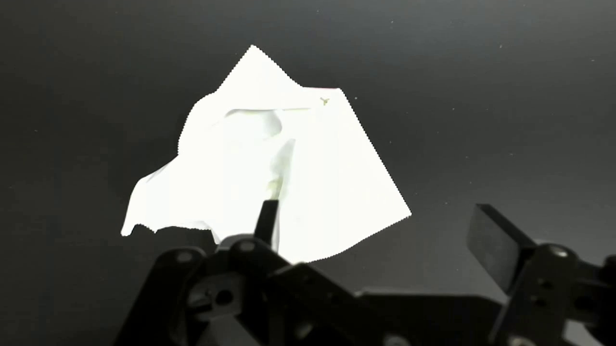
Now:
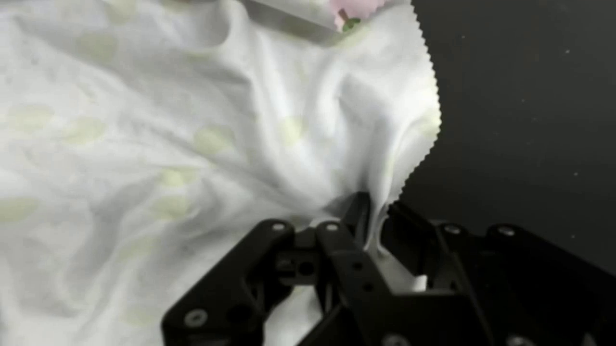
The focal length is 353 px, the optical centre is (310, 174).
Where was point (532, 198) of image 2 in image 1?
[449, 170]
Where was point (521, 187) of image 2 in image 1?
[444, 167]
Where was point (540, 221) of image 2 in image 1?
[455, 179]
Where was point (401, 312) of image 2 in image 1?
on the gripper
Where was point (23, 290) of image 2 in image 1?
hidden
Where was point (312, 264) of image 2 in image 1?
on the gripper
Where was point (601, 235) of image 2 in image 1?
[483, 179]
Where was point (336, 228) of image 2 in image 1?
on the gripper
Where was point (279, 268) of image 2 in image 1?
on the gripper
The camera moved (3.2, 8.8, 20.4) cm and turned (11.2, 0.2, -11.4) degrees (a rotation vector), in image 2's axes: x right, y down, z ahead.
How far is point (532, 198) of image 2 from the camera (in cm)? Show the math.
Same point in image 1: (449, 170)
Lens distortion: small
Without the rotation = (449, 170) rotated by (-11.2, -0.2, 11.4) degrees = (442, 268)
Shift in x = 442 - 532 = -90 px
Pixels from centre = 442 - 310 = 132 px
Depth = (focal length * move right - pixels from centre * move ahead) / shift = (353 * 3.2 - 132 * 20.4) / (-90) = (1129.6 - 2692.8) / (-90) = -1563.2 / (-90) = 17.4 cm
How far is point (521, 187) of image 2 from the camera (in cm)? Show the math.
Same point in image 1: (444, 167)
Lens distortion: small
Without the rotation = (444, 167) rotated by (-11.2, -0.2, 11.4) degrees = (437, 264)
Shift in x = 437 - 521 = -84 px
Pixels from centre = 437 - 310 = 127 px
Depth = (focal length * move right - pixels from centre * move ahead) / shift = (353 * 3.2 - 127 * 20.4) / (-84) = (1129.6 - 2590.8) / (-84) = -1461.2 / (-84) = 17.4 cm
